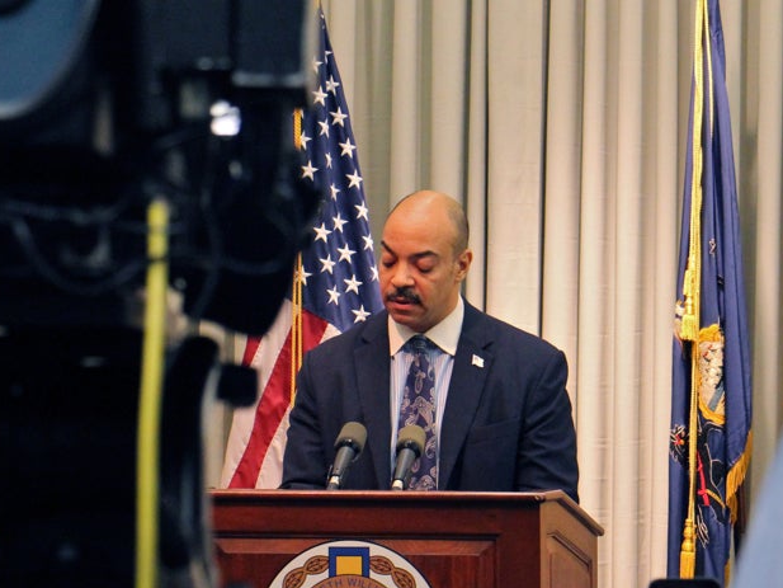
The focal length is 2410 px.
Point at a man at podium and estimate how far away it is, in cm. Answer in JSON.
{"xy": [434, 380], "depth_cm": 392.7}
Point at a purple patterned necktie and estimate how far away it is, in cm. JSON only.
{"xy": [420, 409], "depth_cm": 390.0}
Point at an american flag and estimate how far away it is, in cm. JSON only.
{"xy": [316, 281], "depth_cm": 429.0}
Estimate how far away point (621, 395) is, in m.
4.614
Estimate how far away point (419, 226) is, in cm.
398.0
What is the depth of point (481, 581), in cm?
314.2
